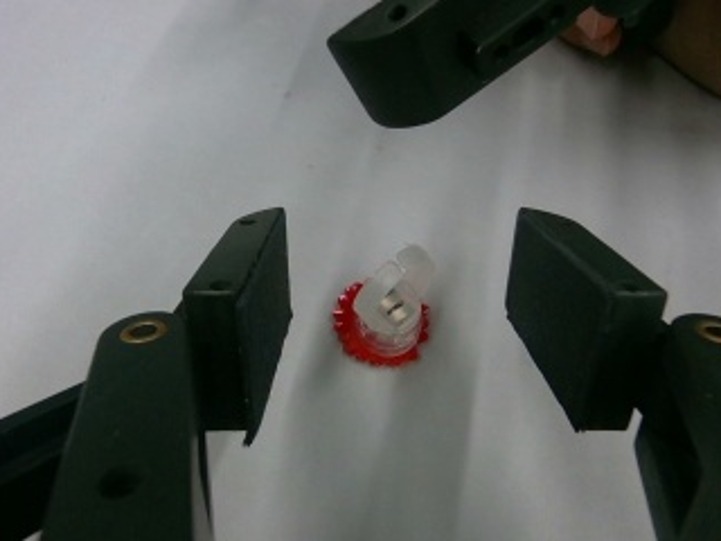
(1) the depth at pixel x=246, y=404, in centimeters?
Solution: 6.5
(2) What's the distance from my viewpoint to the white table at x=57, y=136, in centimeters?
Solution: 14.6
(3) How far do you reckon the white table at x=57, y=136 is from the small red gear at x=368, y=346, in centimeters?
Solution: 11.3
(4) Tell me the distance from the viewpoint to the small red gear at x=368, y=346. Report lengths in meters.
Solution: 0.120
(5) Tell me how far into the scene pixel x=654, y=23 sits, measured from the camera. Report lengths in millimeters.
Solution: 168
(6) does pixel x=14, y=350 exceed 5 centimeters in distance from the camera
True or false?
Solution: true
